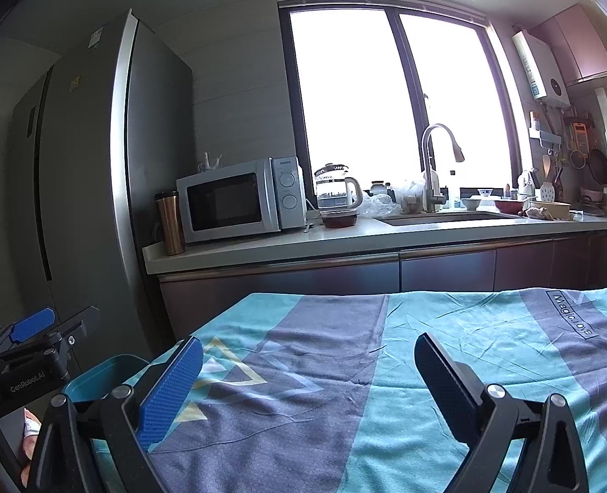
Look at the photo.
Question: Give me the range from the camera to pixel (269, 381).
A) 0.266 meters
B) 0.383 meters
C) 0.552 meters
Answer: A

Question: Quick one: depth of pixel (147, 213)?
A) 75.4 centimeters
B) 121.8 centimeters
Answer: A

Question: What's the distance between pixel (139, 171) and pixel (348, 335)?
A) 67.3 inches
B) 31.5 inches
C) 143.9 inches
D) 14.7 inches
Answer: B

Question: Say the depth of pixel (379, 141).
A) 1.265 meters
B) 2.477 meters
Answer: A

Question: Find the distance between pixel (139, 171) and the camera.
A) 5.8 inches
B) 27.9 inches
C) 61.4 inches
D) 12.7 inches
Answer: B

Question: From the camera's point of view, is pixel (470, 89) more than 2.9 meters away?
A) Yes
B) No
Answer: B

